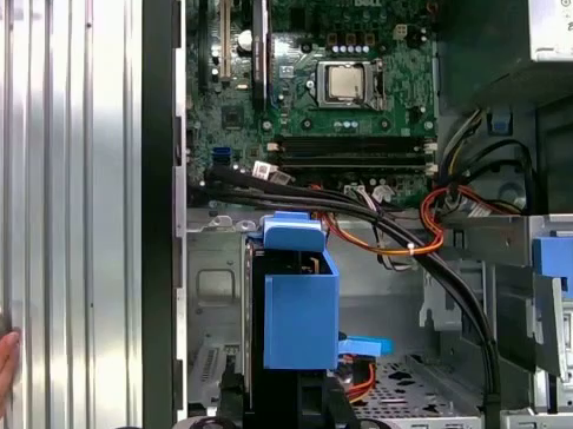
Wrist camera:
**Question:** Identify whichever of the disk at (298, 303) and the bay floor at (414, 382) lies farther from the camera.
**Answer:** bay floor

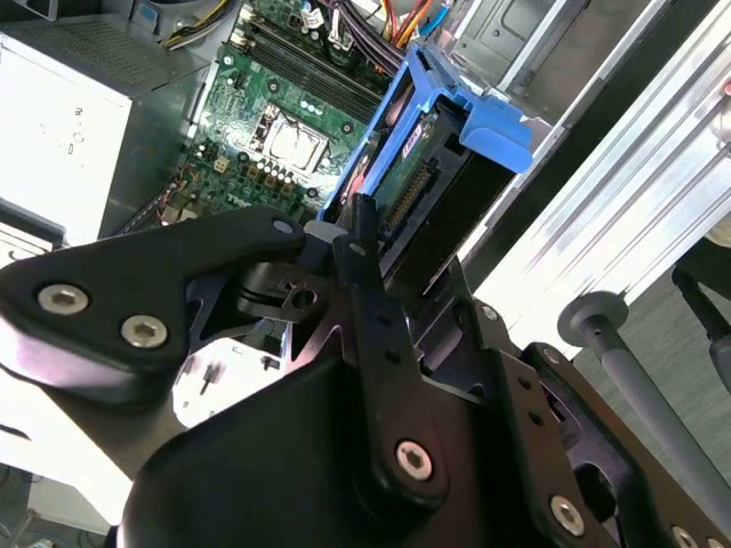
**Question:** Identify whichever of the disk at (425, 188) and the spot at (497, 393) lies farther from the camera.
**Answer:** disk at (425, 188)

